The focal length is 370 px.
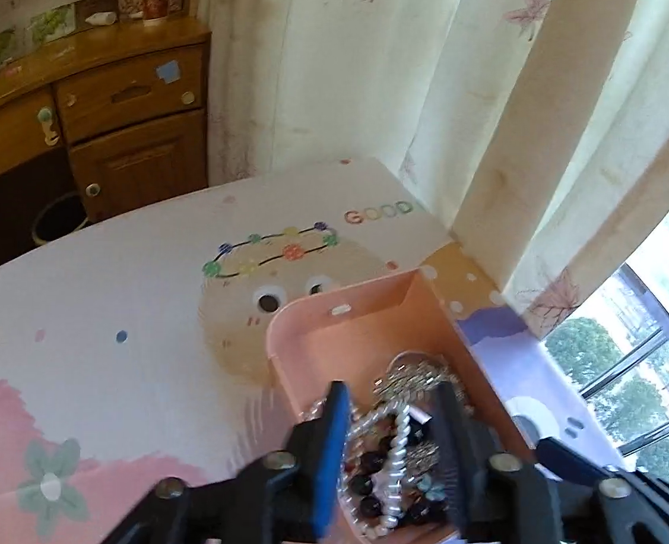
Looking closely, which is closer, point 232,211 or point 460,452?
point 460,452

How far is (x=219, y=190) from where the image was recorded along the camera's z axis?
0.380m

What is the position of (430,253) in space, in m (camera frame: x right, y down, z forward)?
(0.097, -0.020, 0.361)

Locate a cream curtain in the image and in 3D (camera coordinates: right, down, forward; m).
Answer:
(447, 76), at (0.098, -0.185, 0.294)

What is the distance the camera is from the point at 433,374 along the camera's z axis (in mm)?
229

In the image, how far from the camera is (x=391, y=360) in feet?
0.899

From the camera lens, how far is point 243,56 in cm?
50.7

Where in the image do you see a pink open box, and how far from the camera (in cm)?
[293,325], 25.4 cm

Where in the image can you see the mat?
(109, 350)

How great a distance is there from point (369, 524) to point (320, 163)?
38.7 centimetres

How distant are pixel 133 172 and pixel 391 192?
0.656m

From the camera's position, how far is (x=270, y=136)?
447mm

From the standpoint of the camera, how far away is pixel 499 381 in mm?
273

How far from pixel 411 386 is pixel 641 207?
20.4 centimetres

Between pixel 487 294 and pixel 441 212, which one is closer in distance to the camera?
pixel 487 294

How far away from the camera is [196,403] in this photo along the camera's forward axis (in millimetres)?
233

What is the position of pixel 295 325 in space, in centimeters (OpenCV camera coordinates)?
(-2.8, 3.7, 25.6)

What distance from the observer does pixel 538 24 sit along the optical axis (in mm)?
200

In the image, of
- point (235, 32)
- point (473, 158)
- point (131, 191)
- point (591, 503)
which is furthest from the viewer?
point (131, 191)

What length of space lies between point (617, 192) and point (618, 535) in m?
0.234
